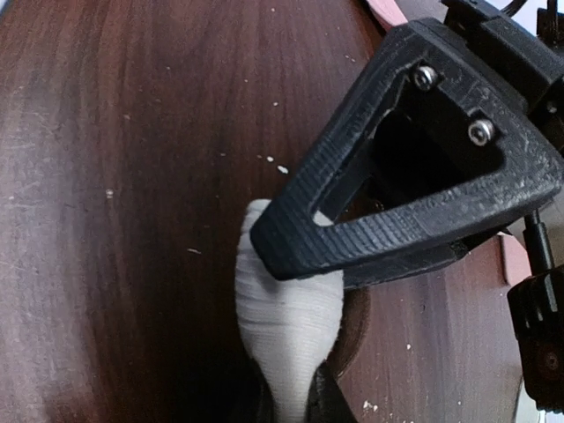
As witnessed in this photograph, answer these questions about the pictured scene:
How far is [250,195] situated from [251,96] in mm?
46

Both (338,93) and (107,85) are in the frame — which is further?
(338,93)

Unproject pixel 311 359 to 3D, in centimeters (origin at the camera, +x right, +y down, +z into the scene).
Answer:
(0.7, 4.0, 7.2)

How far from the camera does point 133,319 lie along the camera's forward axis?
79mm

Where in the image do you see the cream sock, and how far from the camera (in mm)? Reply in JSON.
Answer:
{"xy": [286, 308], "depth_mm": 76}

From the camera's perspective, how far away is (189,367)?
0.09m

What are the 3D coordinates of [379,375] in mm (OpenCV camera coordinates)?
(48, 86, 133)

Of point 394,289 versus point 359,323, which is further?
point 394,289

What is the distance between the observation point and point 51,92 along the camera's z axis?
7.5 cm

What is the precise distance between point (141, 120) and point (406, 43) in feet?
0.29

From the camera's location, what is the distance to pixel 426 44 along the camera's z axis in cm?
6.9

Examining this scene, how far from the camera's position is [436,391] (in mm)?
162

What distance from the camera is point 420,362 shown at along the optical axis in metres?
0.16

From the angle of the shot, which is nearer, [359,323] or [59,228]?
[59,228]

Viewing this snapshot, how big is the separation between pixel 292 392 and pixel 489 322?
271mm

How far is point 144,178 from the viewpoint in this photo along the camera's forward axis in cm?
9.1

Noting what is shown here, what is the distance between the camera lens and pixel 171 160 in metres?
0.10

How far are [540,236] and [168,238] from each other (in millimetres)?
146
